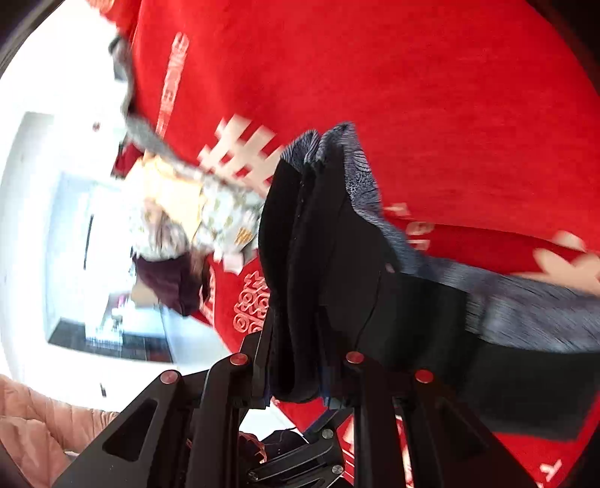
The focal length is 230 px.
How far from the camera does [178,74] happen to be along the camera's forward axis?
0.27 m

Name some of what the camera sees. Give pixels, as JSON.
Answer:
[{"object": "pants", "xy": [338, 263]}, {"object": "pink quilted fabric", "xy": [34, 420]}, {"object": "red cloth", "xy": [375, 75]}]

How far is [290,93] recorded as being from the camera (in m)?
0.24

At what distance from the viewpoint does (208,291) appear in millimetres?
819

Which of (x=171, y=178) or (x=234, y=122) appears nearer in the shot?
(x=234, y=122)

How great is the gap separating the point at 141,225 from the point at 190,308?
1.286ft

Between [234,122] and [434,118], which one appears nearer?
[434,118]

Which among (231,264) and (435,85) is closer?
(435,85)

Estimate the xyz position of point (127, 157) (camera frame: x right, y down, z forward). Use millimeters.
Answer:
(-689, -390, 692)

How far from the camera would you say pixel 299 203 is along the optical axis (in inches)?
4.52

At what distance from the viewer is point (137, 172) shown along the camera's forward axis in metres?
0.63

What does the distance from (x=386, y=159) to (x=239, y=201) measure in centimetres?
47.2

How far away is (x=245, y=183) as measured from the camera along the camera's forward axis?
1.892 ft

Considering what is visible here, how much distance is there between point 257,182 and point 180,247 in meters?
0.44

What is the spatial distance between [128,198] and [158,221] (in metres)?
0.16

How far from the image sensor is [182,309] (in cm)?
84.5

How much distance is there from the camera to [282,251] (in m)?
0.11

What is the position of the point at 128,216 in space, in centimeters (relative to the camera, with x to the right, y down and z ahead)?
(-61.4, -13.4, 67.5)
